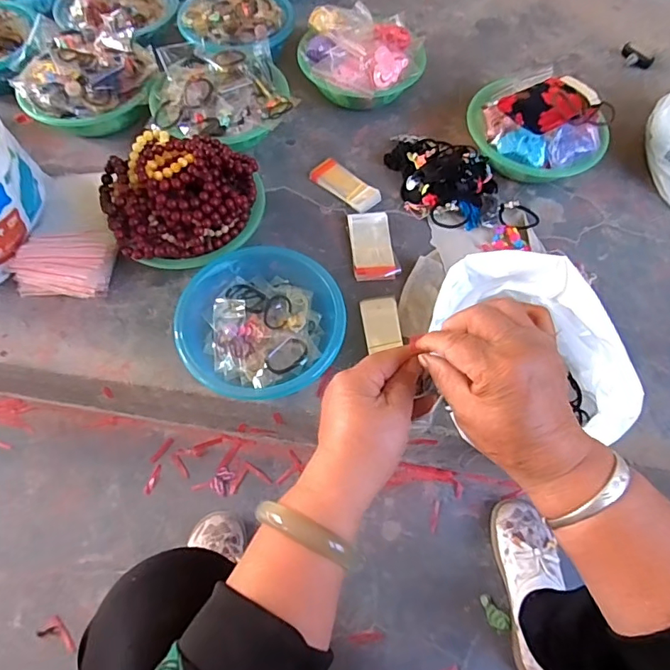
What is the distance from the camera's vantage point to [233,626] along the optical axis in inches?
10.41

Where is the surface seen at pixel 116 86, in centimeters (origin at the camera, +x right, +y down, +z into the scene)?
(-39.0, -44.2, 85.3)

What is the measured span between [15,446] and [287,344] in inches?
21.17

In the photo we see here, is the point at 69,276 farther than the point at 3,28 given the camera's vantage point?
No

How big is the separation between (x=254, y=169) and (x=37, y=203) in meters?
0.351

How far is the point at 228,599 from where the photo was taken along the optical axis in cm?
27.7

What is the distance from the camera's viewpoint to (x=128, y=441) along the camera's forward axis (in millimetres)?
842

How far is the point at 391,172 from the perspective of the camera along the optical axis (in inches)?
34.30

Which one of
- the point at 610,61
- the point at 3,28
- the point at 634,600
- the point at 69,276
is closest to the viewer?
the point at 634,600

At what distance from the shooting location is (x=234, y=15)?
2.975 ft

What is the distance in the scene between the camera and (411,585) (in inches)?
29.57

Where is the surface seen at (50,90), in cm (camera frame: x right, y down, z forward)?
(-48.0, -41.3, 80.9)

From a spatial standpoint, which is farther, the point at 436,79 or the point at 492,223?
the point at 436,79

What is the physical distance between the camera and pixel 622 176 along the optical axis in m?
0.888

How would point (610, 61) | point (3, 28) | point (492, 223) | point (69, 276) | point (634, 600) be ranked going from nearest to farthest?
point (634, 600)
point (69, 276)
point (492, 223)
point (3, 28)
point (610, 61)

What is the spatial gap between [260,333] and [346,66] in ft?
1.764

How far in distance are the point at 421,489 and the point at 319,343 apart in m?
0.315

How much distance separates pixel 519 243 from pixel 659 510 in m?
0.581

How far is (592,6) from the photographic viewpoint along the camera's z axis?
1.157 metres

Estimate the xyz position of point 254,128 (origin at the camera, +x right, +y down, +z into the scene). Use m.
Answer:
(-0.140, -0.362, 0.834)

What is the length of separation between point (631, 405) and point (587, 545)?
1.030ft

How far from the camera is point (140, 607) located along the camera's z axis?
32.5 cm
